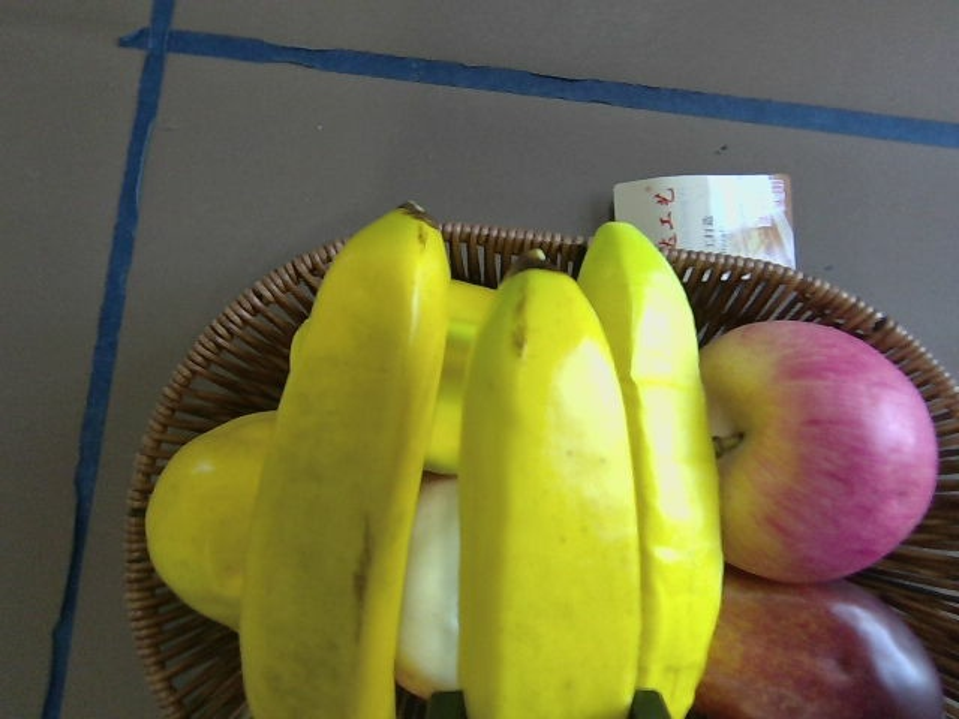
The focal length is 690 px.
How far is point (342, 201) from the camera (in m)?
0.293
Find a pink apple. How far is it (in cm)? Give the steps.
Pixel: (824, 433)
Edges: (808, 322), (840, 576)
Apparent size = √((840 − 808)² + (576 − 322)²) = 256 px
Physical size ≈ 7.6 cm
Depth = focal length × physical size ÷ apparent size = 690 × 7.6 ÷ 256 = 20.5 cm
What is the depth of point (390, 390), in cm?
17.9
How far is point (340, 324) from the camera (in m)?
0.186
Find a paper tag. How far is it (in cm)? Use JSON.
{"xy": [711, 213], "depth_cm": 27.7}
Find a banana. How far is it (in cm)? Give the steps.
Pixel: (331, 523)
Edges: (268, 452), (419, 472)
Apparent size = √((419 − 268)² + (472 − 452)²) = 152 px
Physical size ≈ 4.1 cm
Depth = focal length × physical size ÷ apparent size = 690 × 4.1 ÷ 152 = 18.6 cm
